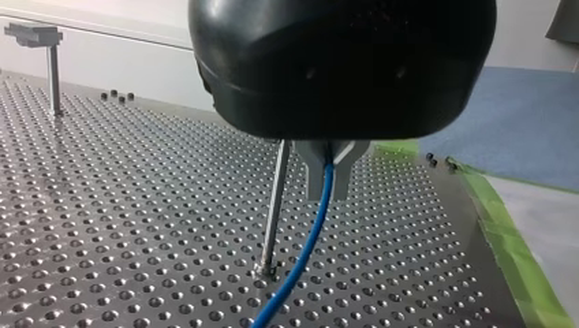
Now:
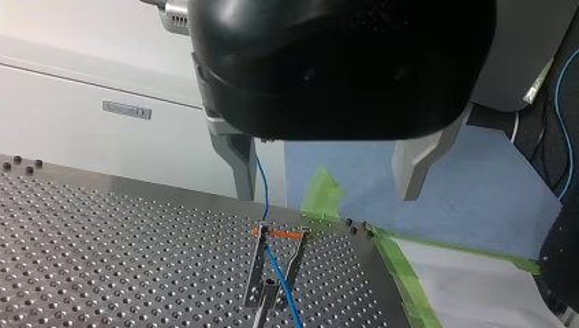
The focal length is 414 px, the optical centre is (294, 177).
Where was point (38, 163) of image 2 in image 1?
[131, 96]
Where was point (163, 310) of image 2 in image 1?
[214, 194]
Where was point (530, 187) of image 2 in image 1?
out of view
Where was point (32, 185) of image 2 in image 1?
[121, 108]
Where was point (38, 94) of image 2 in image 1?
[145, 61]
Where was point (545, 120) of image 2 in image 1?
out of view
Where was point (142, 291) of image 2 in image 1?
[199, 180]
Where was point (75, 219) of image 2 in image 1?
[152, 131]
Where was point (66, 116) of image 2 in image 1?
[168, 81]
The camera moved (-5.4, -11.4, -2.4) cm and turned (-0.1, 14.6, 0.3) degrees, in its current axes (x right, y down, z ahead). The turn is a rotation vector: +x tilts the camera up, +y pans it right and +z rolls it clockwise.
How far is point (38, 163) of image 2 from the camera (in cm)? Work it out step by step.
In image 1: (131, 96)
Lens distortion: small
With the camera's turn undone = (131, 96) rotated by (0.1, -14.6, -0.3) degrees = (-8, 84)
Shift in y = 84 - 163 = -79 px
Pixels from centre = 84 - 177 = -93 px
Depth = (focal length * move down - pixels from centre * move ahead) / shift = (414 * (-11.4) - (-93) * (-2.4)) / (-79) = (-4719.6 - 223.2) / (-79) = -4942.8 / (-79) = 62.6 cm
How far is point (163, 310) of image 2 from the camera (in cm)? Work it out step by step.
In image 1: (214, 194)
Lens distortion: small
With the camera's turn undone = (214, 194) rotated by (0.1, -14.6, -0.3) degrees = (96, 195)
Shift in y = 195 - 310 = -115 px
Pixels from centre = 195 - 177 = 18 px
Depth = (focal length * move down - pixels from centre * move ahead) / shift = (414 * (-11.4) - 18 * (-2.4)) / (-115) = (-4719.6 - (-43.2)) / (-115) = -4676.4 / (-115) = 40.7 cm
